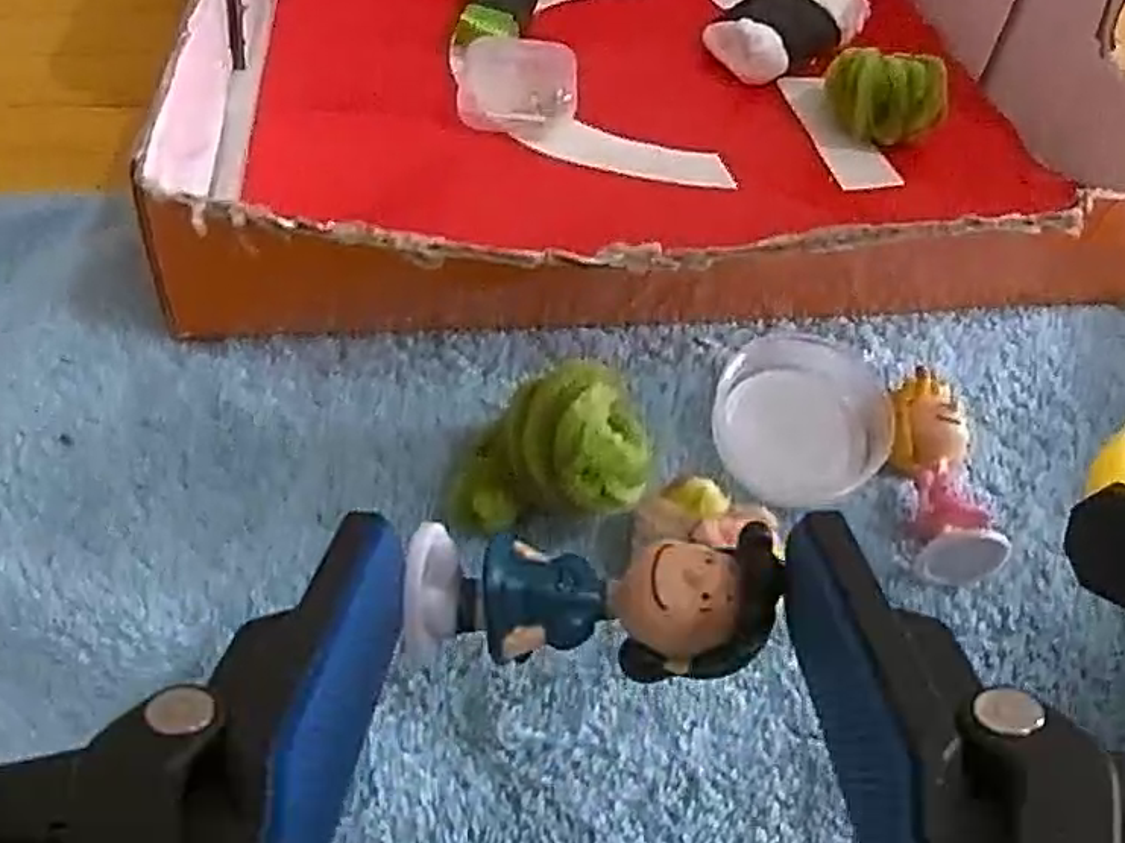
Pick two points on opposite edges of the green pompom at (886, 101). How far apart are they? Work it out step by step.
True size ≈ 2.9 cm
Edge pixels: (886, 53), (886, 146)
Size in pixels = 146 - 53 = 93 px
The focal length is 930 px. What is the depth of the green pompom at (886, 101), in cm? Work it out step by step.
Depth = focal length · true size / size in pixels = 930 · 2.9 / 93 = 29.0 cm
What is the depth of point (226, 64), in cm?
25.7
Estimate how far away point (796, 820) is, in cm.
14.7
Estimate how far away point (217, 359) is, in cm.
19.8
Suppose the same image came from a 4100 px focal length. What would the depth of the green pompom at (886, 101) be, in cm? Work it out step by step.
Depth = focal length · true size / size in pixels = 4100 · 2.9 / 93 = 127.8 cm
